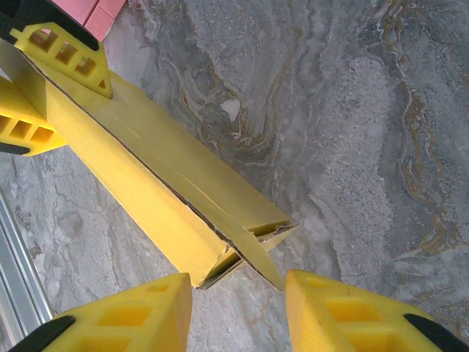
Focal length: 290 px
The in-plane displacement between the gripper axis and the box @ x=206, y=218 amounts to 13 mm to the left and 8 mm up.
Projected onto the approach axis, the distance from the fingertips to the box @ x=206, y=218 comes to 26 mm.
